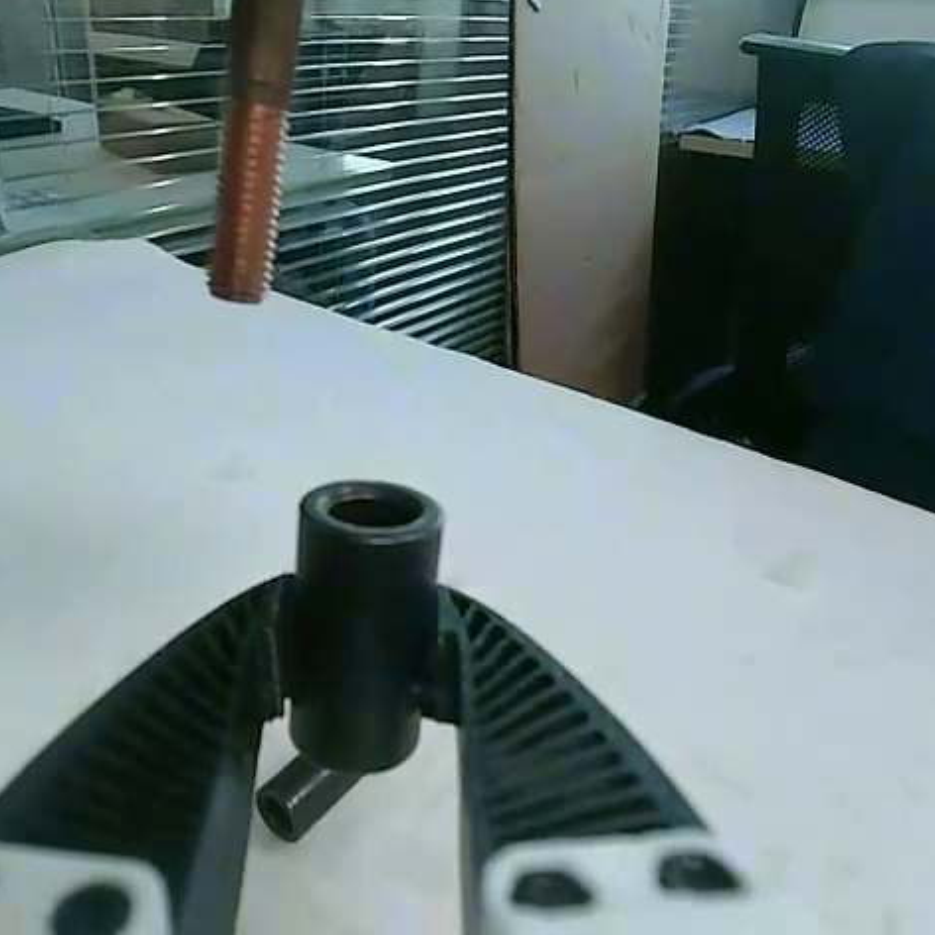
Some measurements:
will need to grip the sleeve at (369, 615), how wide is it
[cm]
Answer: 2.3 cm
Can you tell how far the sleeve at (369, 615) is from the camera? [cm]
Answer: 12.5 cm
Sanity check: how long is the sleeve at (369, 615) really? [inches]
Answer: 1.7 in
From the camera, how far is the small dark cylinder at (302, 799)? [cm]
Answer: 26.1 cm
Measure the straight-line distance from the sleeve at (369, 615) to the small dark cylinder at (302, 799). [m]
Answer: 0.158 m
